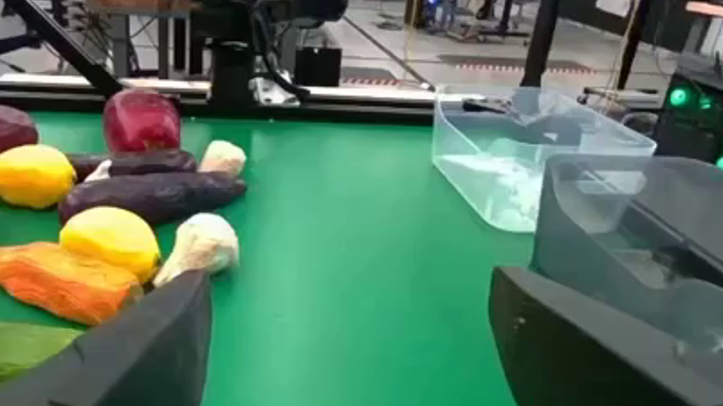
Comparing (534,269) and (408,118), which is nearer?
(534,269)

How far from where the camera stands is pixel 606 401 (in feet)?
0.272

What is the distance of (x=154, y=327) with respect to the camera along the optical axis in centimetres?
8.0

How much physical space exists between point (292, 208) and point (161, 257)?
0.135 meters

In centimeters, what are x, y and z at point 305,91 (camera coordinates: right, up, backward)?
(-7.8, 15.2, -79.4)

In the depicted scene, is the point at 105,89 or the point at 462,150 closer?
the point at 462,150

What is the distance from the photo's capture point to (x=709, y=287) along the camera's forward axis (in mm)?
328

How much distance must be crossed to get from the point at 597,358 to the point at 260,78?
725 millimetres

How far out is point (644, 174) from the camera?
20.84 inches

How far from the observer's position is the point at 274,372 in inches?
12.87

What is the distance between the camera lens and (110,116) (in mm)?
554

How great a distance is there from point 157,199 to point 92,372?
40.9 centimetres

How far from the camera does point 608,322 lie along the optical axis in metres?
0.089

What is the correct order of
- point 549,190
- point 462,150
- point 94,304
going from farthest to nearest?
1. point 462,150
2. point 549,190
3. point 94,304

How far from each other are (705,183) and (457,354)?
256 millimetres

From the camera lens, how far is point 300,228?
48.3 cm

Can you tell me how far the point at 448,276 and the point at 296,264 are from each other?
114mm

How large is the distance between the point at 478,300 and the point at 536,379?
33.5 centimetres

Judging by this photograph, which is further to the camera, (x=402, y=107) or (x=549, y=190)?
(x=402, y=107)

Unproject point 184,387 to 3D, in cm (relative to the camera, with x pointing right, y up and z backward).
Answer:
(-2.8, -2.9, -8.9)

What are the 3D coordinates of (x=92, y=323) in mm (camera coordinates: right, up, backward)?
(-37, -17, -77)

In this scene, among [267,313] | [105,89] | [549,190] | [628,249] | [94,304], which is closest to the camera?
[94,304]

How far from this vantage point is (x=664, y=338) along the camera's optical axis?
0.085 m
